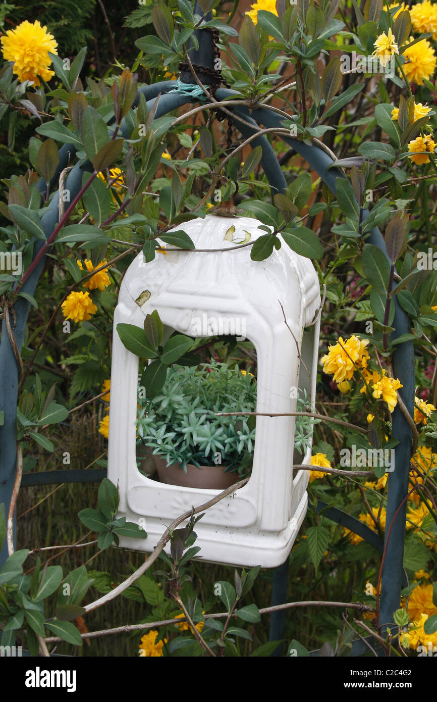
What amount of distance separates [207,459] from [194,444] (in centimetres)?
7

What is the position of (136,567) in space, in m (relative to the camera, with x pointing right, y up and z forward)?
(-0.21, -0.54, 1.54)

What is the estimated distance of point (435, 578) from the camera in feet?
5.03

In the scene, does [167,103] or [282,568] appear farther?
[282,568]

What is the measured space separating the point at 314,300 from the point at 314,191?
39.1 inches

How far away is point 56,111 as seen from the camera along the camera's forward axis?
0.99 metres

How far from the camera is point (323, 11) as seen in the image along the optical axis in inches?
32.5

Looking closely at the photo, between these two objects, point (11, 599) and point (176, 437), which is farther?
point (176, 437)

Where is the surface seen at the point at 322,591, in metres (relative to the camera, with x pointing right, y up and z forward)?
(0.27, -0.62, 1.57)

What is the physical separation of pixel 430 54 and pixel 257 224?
62 centimetres

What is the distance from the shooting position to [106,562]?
156 cm

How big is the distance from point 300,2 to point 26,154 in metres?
1.26

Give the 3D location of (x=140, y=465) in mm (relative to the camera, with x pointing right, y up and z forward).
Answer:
(-130, -190, 1011)

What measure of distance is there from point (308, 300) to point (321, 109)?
0.94ft

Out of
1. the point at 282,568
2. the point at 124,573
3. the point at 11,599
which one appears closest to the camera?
the point at 11,599

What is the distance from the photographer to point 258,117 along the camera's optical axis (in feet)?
2.93

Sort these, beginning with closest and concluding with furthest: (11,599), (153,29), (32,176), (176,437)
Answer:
(11,599)
(32,176)
(176,437)
(153,29)

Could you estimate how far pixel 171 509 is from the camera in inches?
34.1

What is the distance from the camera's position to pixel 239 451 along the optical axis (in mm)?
890

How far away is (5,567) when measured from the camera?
2.10 feet

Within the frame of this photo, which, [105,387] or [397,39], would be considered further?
[105,387]

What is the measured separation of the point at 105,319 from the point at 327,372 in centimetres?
51

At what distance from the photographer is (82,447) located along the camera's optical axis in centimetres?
174
